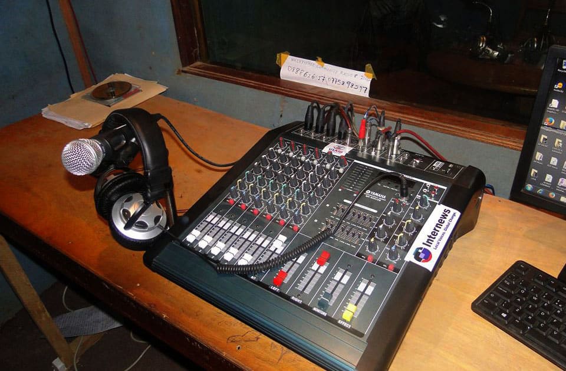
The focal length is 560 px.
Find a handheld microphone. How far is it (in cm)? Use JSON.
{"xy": [99, 150], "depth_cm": 74.0}
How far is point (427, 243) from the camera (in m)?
0.71
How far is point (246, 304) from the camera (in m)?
0.69
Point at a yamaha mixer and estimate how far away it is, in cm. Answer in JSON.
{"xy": [339, 268], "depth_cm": 70.5}
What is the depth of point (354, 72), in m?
1.04
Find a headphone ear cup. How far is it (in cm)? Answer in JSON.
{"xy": [140, 226], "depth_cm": 79.3}
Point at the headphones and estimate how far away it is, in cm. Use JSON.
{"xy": [132, 186], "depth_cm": 76.5}
